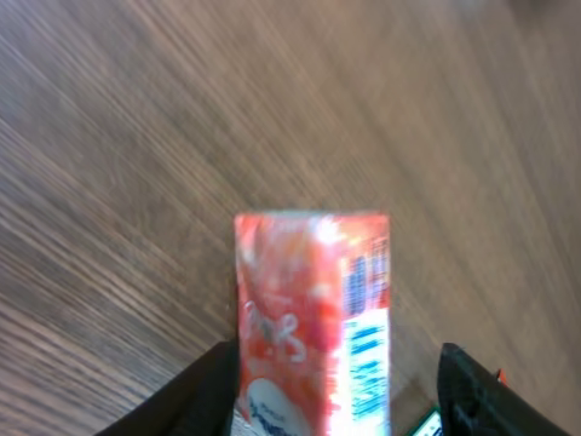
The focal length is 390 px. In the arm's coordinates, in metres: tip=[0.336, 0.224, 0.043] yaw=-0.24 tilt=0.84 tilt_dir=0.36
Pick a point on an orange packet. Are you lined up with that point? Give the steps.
Orange packet: pixel (312, 256)
Where the gripper would land if it went straight down: (327, 357)
Offset right in the image ≈ -0.003 m
Offset up in the image ≈ 0.025 m
Image right, in the arm's axes = (cos(yaw), sin(yaw)) = (cos(-0.24), sin(-0.24)) = (0.971, -0.238)
Image up, in the arm's axes = (-sin(yaw), cos(yaw)) = (0.238, 0.971)
Move = offset right * image right + offset up * image up = -0.003 * (0.971, -0.238) + 0.025 * (0.238, 0.971) = (0.003, 0.025) m
Target = tip + move = (0.336, 0.224) + (0.003, 0.025) = (0.339, 0.249) m
Length of the move = sqrt(0.003^2 + 0.025^2) = 0.025 m
Lined up (within 0.02 m)? 0.025 >= 0.02, so no
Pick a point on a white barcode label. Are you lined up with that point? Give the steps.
White barcode label: pixel (367, 328)
Where the gripper would land if it went straight down: (327, 357)
Offset right in the image ≈ 0.010 m
Offset up in the image ≈ 0.007 m
Image right, in the arm's axes = (cos(yaw), sin(yaw)) = (cos(-0.24), sin(-0.24)) = (0.971, -0.238)
Image up, in the arm's axes = (-sin(yaw), cos(yaw)) = (0.238, 0.971)
Move = offset right * image right + offset up * image up = 0.010 * (0.971, -0.238) + 0.007 * (0.238, 0.971) = (0.011, 0.004) m
Target = tip + move = (0.336, 0.224) + (0.011, 0.004) = (0.347, 0.228) m
Length of the move = sqrt(0.011^2 + 0.004^2) = 0.012 m
Lined up (within 0.02 m)? 0.012 < 0.02, so yes
